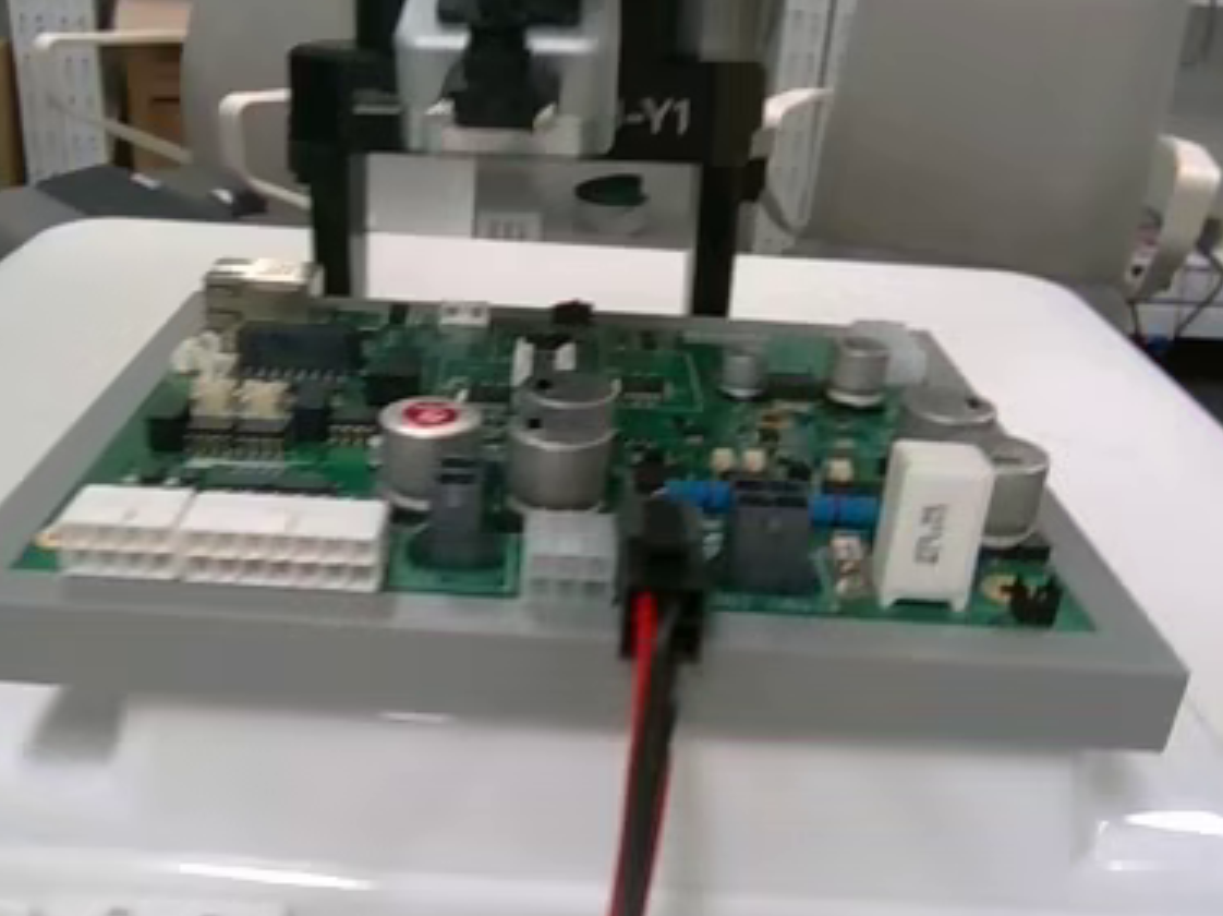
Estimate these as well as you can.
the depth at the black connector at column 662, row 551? about 0.194 m
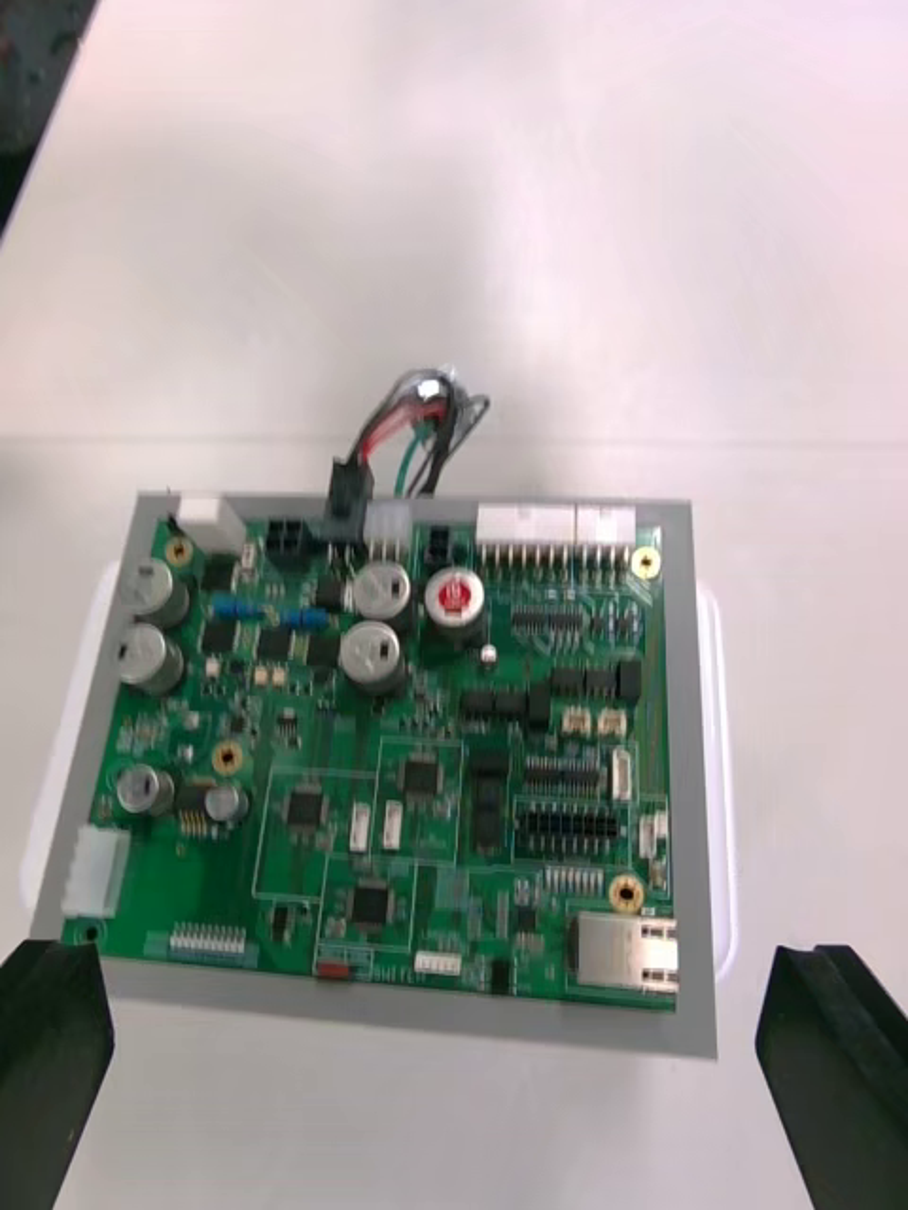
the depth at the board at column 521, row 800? about 0.215 m
